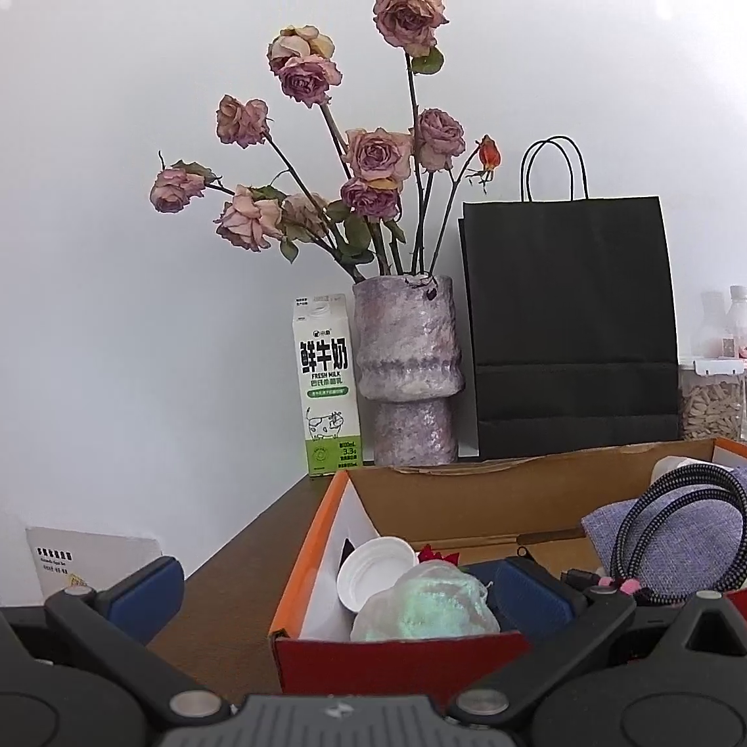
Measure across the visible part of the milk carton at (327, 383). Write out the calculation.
Actual size ≈ 6.9 cm
Edges: (300, 387), (354, 381)
Size in pixels = √((354 − 300)² + (387 − 381)²) = 54 px
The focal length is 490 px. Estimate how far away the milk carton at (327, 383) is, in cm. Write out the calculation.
Depth = focal length × actual size / size in pixels = 490 × 6.9 / 54 = 62.6 cm
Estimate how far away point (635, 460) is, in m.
0.342
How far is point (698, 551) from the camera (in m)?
0.198
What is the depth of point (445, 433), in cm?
60.2
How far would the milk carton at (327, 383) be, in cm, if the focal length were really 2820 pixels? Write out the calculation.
Depth = focal length × actual size / size in pixels = 2820 × 6.9 / 54 = 360.3 cm
